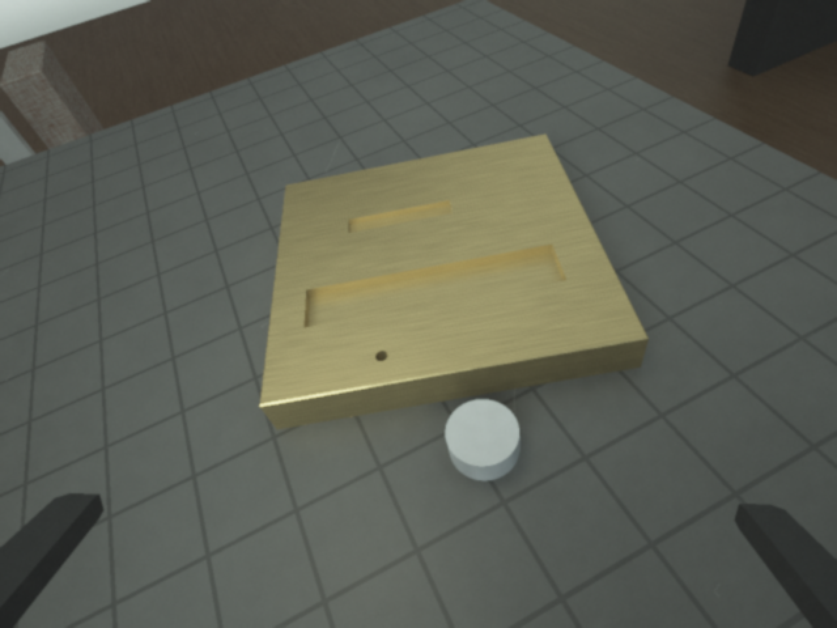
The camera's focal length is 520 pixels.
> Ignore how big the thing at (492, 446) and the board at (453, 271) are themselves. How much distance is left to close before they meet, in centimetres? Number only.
1
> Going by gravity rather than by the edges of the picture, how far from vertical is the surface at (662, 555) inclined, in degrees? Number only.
90
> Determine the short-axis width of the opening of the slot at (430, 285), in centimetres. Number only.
2
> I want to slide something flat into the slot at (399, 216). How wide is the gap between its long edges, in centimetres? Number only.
1
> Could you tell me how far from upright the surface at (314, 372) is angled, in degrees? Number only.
90
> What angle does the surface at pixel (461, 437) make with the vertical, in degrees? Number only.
90
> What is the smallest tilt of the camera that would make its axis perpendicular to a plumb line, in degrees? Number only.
48
